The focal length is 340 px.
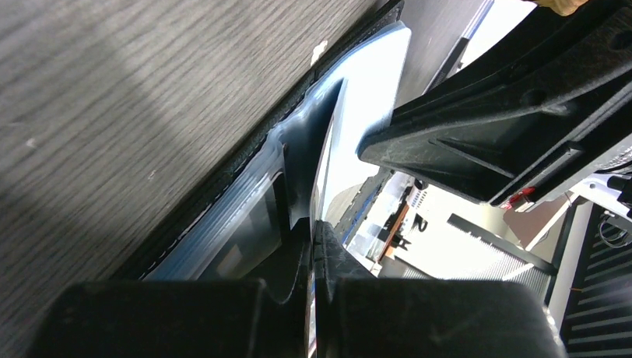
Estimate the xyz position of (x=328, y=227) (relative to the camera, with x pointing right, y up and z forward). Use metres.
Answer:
(0.005, -0.019, 0.129)

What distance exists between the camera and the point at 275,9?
0.252 ft

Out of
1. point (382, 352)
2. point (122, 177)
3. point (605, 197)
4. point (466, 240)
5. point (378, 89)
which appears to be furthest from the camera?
point (466, 240)

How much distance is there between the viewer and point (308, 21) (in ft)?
0.302

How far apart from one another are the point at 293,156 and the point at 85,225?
0.069 metres

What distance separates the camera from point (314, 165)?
13.2cm

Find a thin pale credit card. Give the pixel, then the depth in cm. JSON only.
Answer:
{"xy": [329, 142], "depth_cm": 12.8}

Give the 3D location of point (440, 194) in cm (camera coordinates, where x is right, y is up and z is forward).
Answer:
(29.8, -3.6, 79.9)

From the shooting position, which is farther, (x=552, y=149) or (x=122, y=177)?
(x=552, y=149)

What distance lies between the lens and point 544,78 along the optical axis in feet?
0.459

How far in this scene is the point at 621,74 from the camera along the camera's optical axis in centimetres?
13.0

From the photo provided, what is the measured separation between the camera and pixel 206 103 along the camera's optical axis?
0.072 m

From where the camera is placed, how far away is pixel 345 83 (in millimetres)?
124

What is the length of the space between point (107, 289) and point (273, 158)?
76 mm

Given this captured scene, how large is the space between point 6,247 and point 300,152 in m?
0.084

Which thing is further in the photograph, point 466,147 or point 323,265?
point 466,147

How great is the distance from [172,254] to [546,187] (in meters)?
0.178

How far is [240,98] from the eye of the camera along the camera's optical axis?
8.2cm
